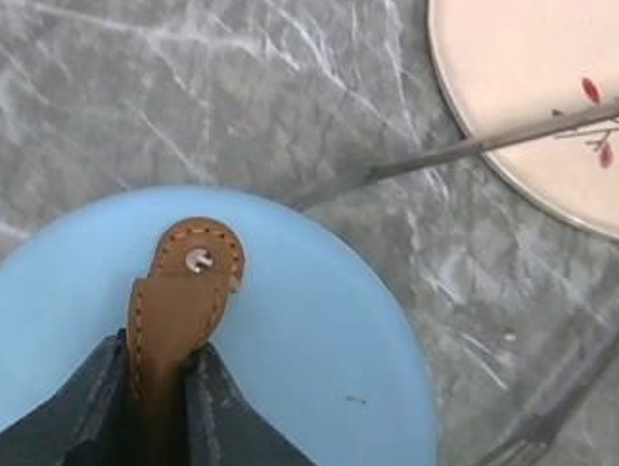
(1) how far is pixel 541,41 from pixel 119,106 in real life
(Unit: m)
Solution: 0.199
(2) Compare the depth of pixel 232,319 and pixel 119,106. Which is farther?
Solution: pixel 119,106
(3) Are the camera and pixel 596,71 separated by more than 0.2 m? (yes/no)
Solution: yes
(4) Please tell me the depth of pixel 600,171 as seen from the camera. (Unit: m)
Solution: 0.361
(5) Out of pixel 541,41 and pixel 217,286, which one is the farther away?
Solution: pixel 541,41
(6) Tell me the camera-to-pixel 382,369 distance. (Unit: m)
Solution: 0.160
